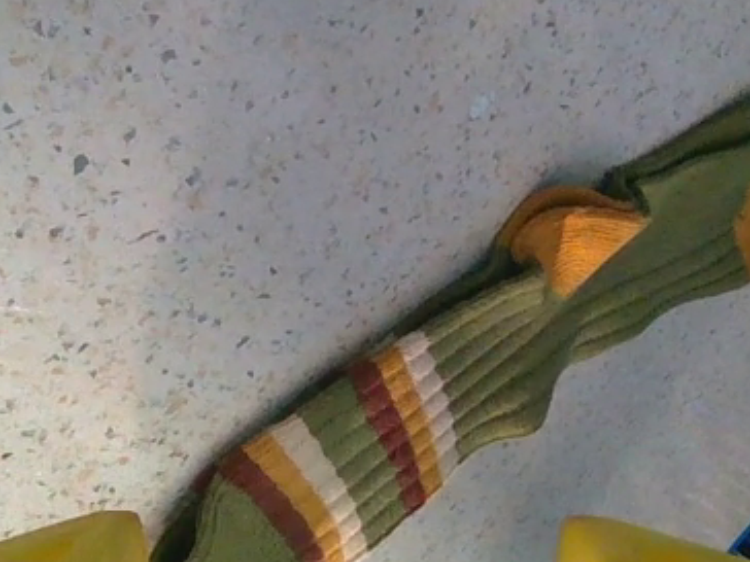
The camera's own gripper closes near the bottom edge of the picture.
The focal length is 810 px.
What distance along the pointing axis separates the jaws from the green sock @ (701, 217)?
About 0.232m, forward only.

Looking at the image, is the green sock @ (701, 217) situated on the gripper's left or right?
That's right.

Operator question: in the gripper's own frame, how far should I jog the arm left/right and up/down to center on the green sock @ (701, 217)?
Move the gripper 0.142m right and 0.058m down.

